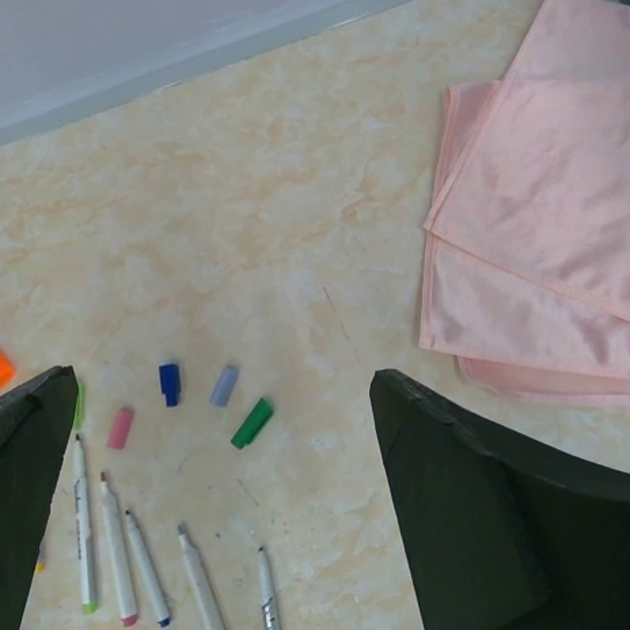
Measured along the approach axis, the fingertips are short of the folded pink cloth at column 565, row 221 by 21.6 cm.
The remaining forward travel before the fingers are even with the blue cap at column 169, row 383 is 14.7 cm.
To be in line with the blue cap at column 169, row 383, the fingertips should slide 5.1 cm to the left.
For the fingertips to be even with the pink cap at column 121, row 427, the arm must advance 12.3 cm.
The side-to-side move that centers the gripper on the pink cap at column 121, row 427 is 9.1 cm to the left.
From the hand's current position, the folded pink cloth is to the right.
